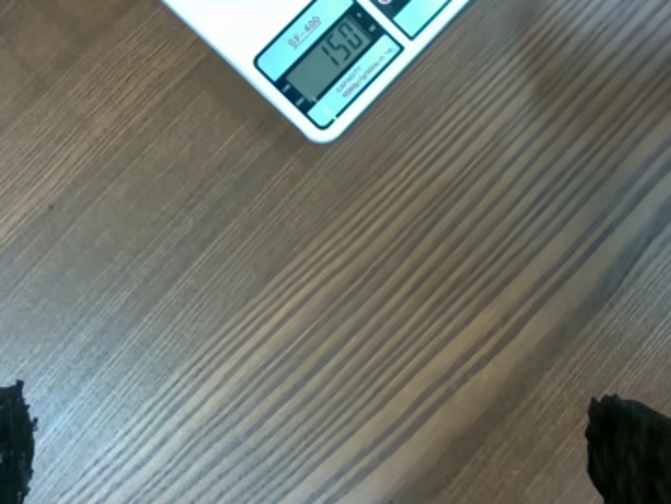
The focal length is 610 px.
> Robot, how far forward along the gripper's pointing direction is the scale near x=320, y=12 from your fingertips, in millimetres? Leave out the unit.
276
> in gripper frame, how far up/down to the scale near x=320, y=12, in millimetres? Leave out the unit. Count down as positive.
-25
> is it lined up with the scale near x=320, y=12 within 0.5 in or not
no
